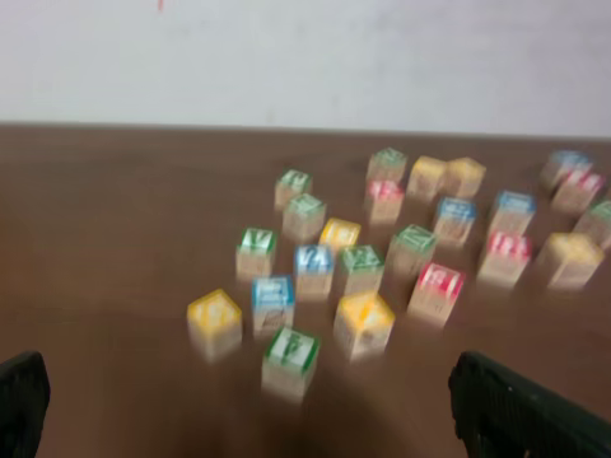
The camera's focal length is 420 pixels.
**Question:** Report the distance the yellow block near 214,312 lies ahead of the fingertips along the gripper's heading.
**Answer:** 0.170 meters

**Question:** Lateral shift needed to align the end effector with the yellow block near 214,312?
**Answer:** 0.022 meters left

